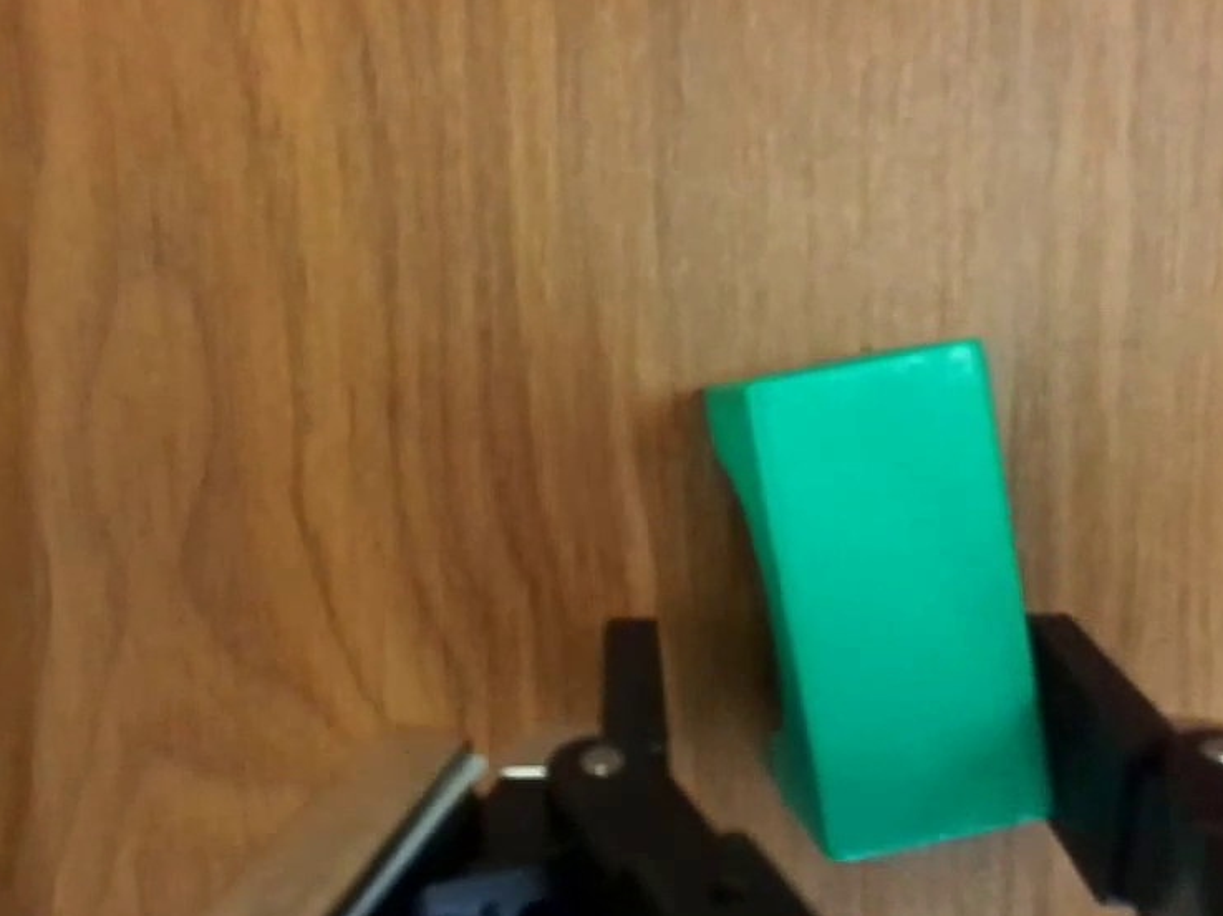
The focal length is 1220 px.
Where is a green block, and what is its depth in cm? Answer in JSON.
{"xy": [895, 603], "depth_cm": 15.7}
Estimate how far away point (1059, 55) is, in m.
0.18
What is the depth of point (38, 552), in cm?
17.1
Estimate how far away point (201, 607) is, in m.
0.17
